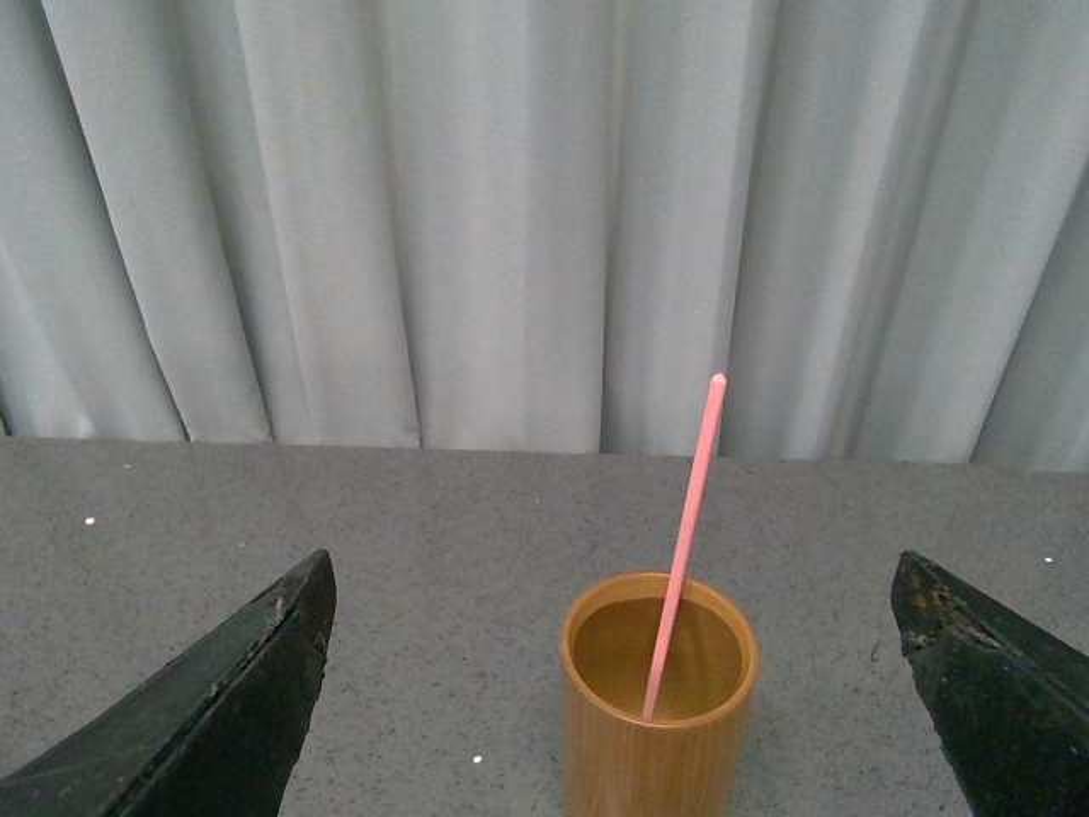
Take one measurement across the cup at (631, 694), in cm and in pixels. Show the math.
Actual size ~ 7.3 cm
Edges: (565, 694), (749, 694)
Size in the image = 749 - 565 = 184 px
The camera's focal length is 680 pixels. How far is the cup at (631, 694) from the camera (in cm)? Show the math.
Depth = focal length * actual size / size in the image = 680 * 7.3 / 184 = 27.0 cm
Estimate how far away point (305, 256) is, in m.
0.540
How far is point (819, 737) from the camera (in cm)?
38.5
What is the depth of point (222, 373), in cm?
60.5
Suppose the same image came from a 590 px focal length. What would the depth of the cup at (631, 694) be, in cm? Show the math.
Depth = focal length * actual size / size in the image = 590 * 7.3 / 184 = 23.4 cm
